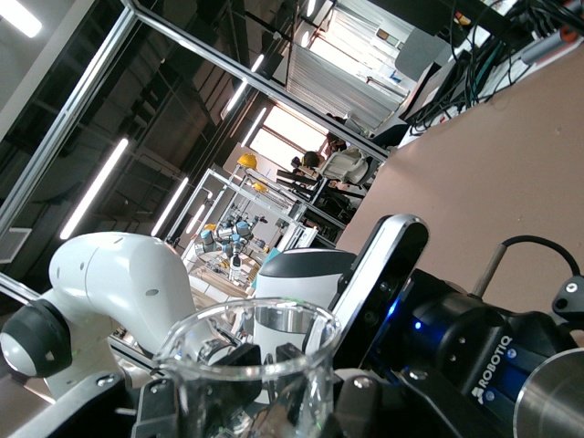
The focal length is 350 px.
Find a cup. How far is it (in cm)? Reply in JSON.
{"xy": [230, 373], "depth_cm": 9.4}
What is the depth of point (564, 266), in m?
0.347
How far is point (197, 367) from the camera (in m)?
0.098
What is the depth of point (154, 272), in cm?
35.9
